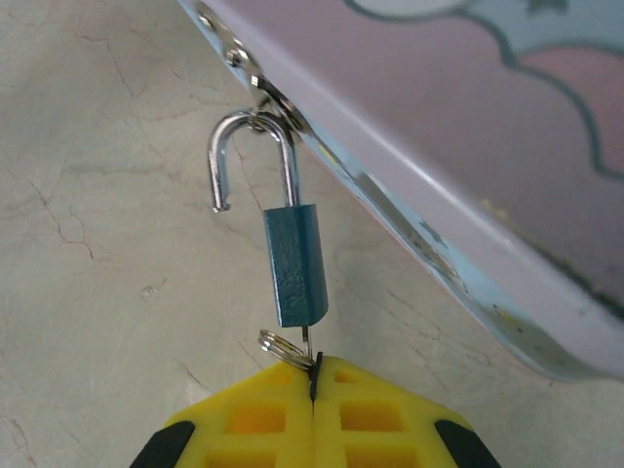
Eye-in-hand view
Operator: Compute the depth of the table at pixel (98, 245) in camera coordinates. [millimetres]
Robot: 160
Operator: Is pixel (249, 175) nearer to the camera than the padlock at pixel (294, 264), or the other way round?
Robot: padlock at pixel (294, 264)
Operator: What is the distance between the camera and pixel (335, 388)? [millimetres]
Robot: 75
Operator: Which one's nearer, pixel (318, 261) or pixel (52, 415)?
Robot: pixel (318, 261)
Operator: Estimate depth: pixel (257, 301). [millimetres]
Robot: 123
